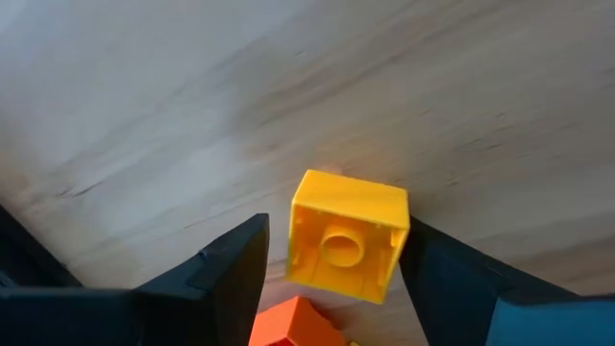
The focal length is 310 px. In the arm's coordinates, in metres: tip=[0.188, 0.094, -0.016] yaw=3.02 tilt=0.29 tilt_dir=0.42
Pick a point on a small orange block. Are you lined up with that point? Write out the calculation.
Small orange block: at (349, 211)
Where the gripper would land: (338, 230)
Gap right in the picture ≈ 0.006 m
Gap up in the picture ≈ 0.020 m
Picture right, in the arm's axes = (cos(yaw), sin(yaw)) = (cos(3.02), sin(3.02)) = (-0.993, 0.121)
Picture up, in the arm's axes = (-sin(yaw), cos(yaw)) = (-0.121, -0.993)
Move = gap right × picture right + gap up × picture up = 0.006 × (-0.993, 0.121) + 0.020 × (-0.121, -0.993) = (-0.008, -0.019) m
Goal = tip + move = (0.188, 0.094) + (-0.008, -0.019) = (0.180, 0.075) m
Distance to move = √((-0.008)² + (-0.019)²) = 0.021 m
Lined up (within 0.02 m)? 0.021 ≥ 0.02, so no
